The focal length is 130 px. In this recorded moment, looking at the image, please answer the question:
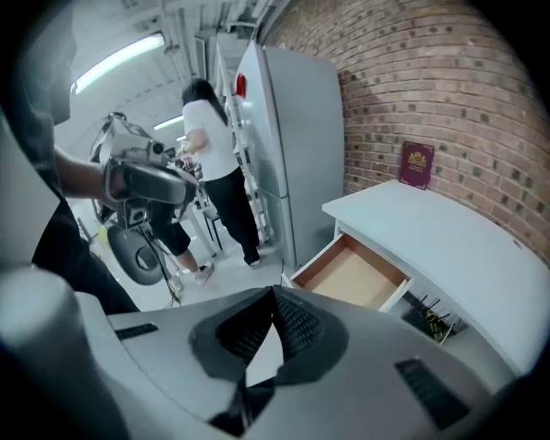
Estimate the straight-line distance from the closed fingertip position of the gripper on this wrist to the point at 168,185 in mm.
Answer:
143

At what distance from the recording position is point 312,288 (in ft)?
1.650

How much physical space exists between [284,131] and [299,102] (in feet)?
0.617

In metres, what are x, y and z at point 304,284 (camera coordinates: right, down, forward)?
(0.140, 0.283, 0.531)

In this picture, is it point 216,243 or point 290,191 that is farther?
point 216,243

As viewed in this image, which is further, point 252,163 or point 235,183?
point 252,163

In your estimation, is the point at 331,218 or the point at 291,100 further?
the point at 331,218

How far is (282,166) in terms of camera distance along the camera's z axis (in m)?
0.661

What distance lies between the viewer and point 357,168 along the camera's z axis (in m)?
0.803

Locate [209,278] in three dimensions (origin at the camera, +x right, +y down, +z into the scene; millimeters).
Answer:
(-619, 567, 1133)

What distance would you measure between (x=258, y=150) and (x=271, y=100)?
32.9 cm

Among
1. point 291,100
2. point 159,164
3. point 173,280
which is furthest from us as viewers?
point 173,280

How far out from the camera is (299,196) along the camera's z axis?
78.3 centimetres

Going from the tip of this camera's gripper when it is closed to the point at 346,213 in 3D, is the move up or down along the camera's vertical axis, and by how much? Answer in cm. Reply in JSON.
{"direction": "up", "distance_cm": 7.6}

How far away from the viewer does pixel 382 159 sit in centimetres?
60.5

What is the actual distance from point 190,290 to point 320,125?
1662 millimetres

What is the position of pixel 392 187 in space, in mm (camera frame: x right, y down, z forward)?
(581, -160, 493)

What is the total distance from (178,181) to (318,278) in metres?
0.575

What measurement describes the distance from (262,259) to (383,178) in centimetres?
119.5

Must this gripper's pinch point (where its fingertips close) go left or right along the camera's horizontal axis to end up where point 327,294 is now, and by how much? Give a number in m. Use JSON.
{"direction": "right", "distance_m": 0.223}

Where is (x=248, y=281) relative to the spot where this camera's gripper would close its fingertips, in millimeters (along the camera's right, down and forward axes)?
(-205, 481, 966)

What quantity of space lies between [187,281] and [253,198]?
107.6 centimetres

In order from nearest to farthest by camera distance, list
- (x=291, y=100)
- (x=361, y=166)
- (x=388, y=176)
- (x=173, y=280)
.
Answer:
(x=291, y=100)
(x=388, y=176)
(x=361, y=166)
(x=173, y=280)

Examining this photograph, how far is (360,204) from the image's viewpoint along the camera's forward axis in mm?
413

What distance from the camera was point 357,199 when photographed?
0.447 meters

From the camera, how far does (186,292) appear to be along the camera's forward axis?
1010 mm

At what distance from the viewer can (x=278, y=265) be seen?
116.8 centimetres
